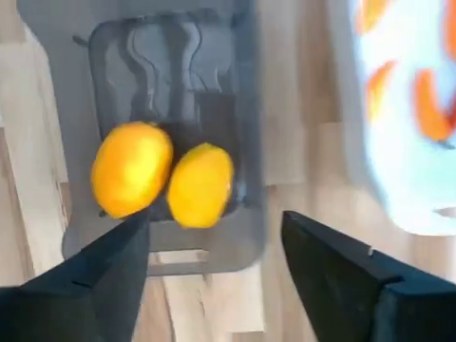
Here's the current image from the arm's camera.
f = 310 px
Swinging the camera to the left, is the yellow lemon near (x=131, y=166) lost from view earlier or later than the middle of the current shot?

Later.

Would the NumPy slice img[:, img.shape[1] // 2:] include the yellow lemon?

No.

